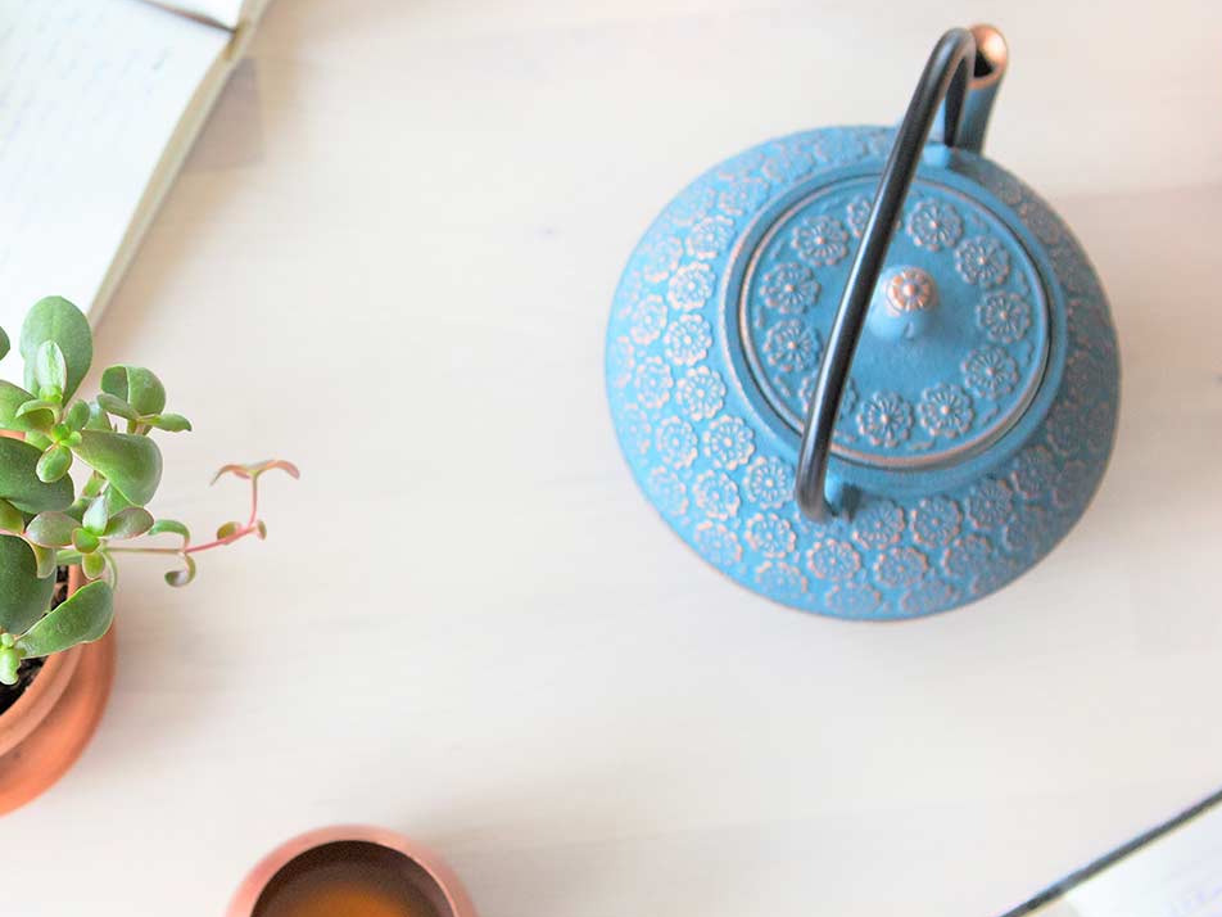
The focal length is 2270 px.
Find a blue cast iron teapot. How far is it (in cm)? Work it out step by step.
Location: (865, 360)
Endpoints: (796, 604), (963, 31)
Size in pixels = sqrt((963 - 796)^2 + (604 - 31)^2) = 597 px
Actual size ≈ 16.2 cm
Distance = focal length * actual size / size in pixels = 2270 * 16.2 / 597 = 61.6 cm
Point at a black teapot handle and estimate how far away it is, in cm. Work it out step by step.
Location: (873, 254)
Endpoints: (800, 504), (956, 32)
Size in pixels = sqrt((956 - 800)^2 + (504 - 32)^2) = 497 px
Actual size ≈ 12.1 cm
Distance = focal length * actual size / size in pixels = 2270 * 12.1 / 497 = 55.3 cm
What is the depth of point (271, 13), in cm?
70.7
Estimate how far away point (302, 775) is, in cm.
67.6
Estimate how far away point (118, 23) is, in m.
0.683
